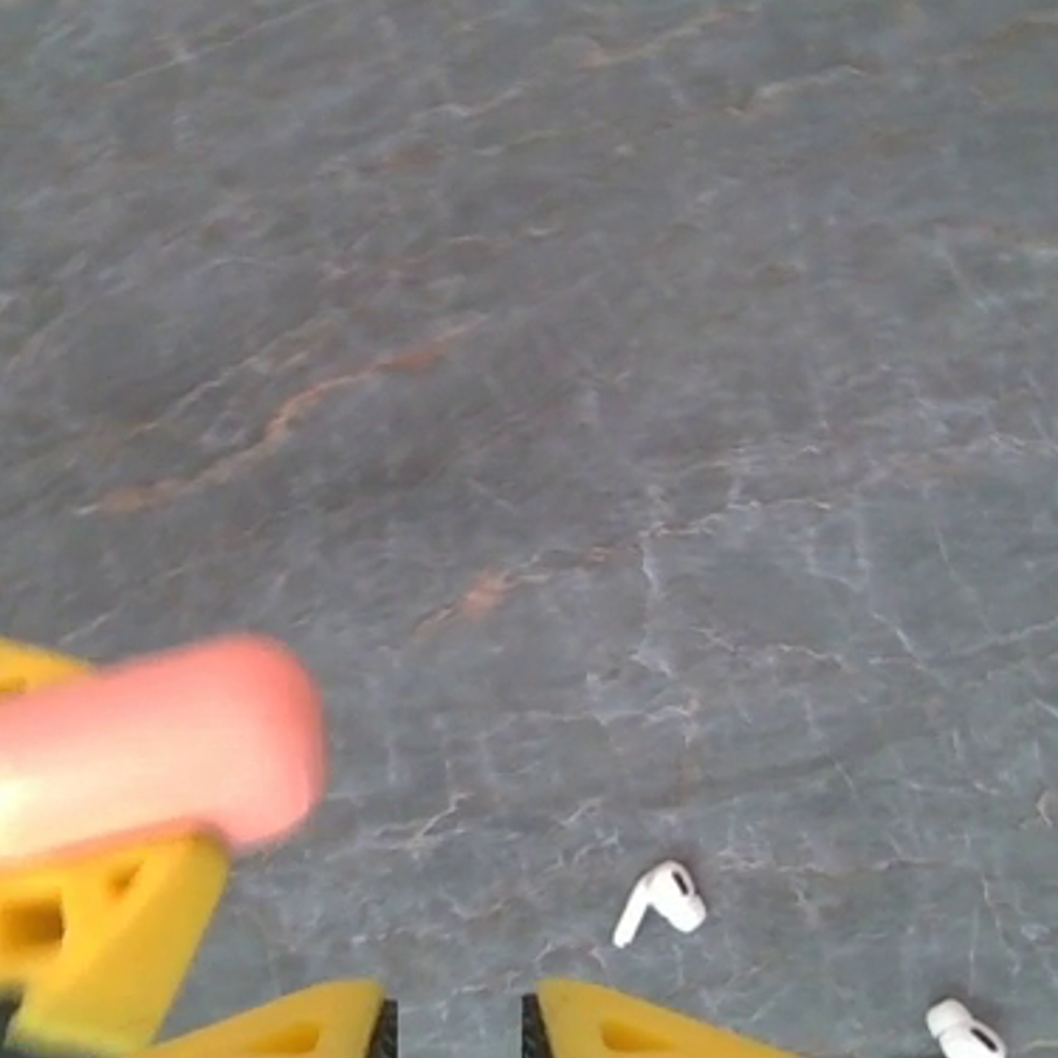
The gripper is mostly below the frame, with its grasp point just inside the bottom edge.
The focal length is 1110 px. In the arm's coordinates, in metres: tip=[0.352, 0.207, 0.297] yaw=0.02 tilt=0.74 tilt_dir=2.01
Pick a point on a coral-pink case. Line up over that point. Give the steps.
Coral-pink case: pixel (122, 751)
Going straight down, the gripper lands at: (768, 896)
Gap right in the image ≈ -0.070 m
Gap up in the image ≈ 0.029 m
Image right, in the arm's axes = (cos(yaw), sin(yaw)) = (cos(0.02), sin(0.02)) = (1.000, 0.020)
Image up, in the arm's axes = (-sin(yaw), cos(yaw)) = (-0.020, 1.000)
Move = gap right × image right + gap up × image up = -0.070 × (1.000, 0.020) + 0.029 × (-0.020, 1.000) = (-0.071, 0.028) m
Target = tip + move = (0.352, 0.207) + (-0.071, 0.028) = (0.281, 0.235) m
Distance to move = √((-0.071)² + 0.028²) = 0.076 m
Lined up before the move (within 0.02 m)? 0.076 ≥ 0.02, so no
